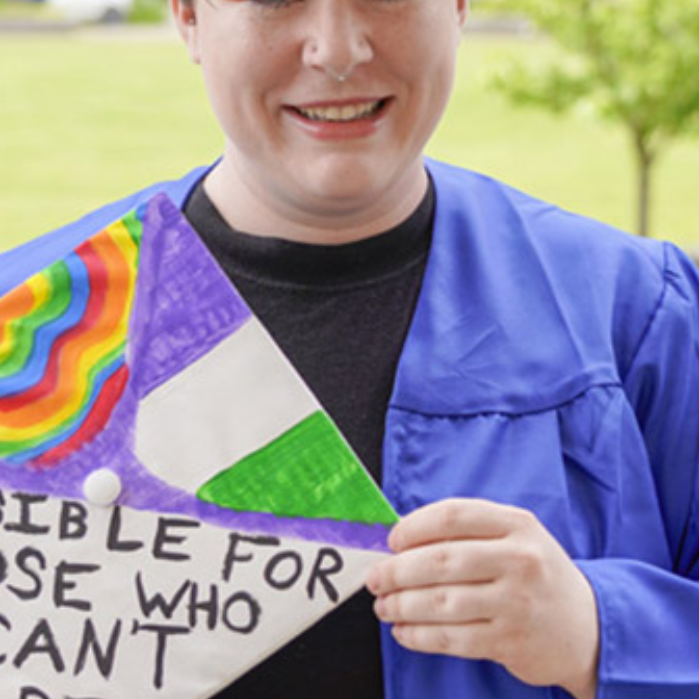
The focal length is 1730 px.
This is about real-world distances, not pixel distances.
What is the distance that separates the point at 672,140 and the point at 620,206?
4.29 metres

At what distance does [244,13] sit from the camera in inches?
61.2

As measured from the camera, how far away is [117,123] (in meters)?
19.4

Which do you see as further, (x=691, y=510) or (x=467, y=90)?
(x=467, y=90)

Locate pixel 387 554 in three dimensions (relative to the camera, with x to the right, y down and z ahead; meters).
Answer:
(0.03, 0.17, 1.43)

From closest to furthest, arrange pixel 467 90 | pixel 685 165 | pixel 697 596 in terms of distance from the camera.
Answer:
pixel 697 596, pixel 685 165, pixel 467 90

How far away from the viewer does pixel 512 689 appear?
4.97ft

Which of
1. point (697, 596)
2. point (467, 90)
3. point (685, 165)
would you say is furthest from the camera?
point (467, 90)

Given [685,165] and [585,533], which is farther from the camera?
[685,165]

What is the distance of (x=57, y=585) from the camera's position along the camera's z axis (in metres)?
1.48

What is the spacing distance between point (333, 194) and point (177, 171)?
15.0 meters

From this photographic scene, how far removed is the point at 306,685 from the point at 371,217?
449 millimetres

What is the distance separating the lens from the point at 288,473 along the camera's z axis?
1.47m

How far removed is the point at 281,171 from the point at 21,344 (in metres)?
0.29

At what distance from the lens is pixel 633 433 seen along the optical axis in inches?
62.7

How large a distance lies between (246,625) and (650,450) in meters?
0.42

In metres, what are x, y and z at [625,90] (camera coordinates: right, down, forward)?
(1.39, -1.30, 8.72)

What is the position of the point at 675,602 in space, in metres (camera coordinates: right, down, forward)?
(0.28, 0.21, 1.49)

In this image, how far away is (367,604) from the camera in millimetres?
1604

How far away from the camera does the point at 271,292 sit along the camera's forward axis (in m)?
1.69

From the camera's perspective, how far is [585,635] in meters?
1.43

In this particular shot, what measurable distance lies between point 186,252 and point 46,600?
1.06ft
